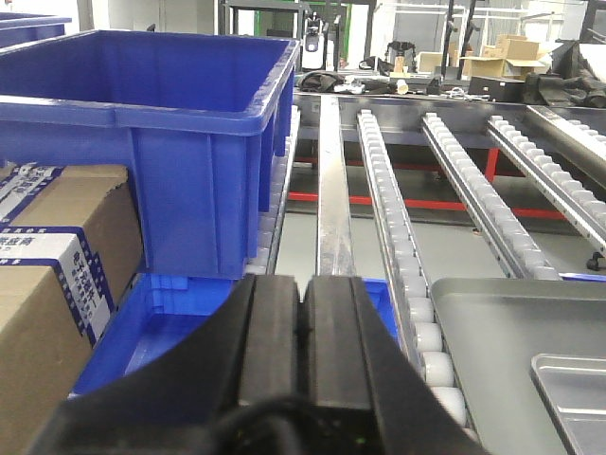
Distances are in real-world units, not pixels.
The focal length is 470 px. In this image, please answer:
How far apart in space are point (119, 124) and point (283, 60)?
0.943 feet

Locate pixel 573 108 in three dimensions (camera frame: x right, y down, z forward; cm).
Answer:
(66.0, -23.0, 108.9)

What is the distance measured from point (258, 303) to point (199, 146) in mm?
299

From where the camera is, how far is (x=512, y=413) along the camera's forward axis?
34.3cm

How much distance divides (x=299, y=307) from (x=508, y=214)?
604mm

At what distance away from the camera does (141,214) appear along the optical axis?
410 mm

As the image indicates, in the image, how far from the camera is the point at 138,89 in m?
0.784

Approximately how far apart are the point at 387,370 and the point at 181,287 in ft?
3.439

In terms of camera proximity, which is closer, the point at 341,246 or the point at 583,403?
the point at 583,403

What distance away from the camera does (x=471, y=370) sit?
378mm

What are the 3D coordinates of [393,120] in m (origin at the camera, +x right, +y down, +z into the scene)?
(0.247, -0.208, 1.127)

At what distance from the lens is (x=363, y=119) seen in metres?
1.045

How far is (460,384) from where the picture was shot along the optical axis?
36.6 cm

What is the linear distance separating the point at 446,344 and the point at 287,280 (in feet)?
1.094

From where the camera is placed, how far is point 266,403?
0.072 metres

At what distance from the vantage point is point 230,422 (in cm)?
6.4

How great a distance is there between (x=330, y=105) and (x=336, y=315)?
992 millimetres

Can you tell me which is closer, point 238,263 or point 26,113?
point 26,113

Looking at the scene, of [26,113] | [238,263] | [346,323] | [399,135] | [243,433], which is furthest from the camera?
[399,135]

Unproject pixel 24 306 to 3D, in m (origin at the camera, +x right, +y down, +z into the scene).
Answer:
(-0.154, 0.058, 0.267)

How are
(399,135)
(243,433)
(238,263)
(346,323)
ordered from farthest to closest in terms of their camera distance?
1. (399,135)
2. (238,263)
3. (346,323)
4. (243,433)

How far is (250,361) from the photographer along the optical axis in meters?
0.082

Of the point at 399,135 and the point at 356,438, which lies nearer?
the point at 356,438
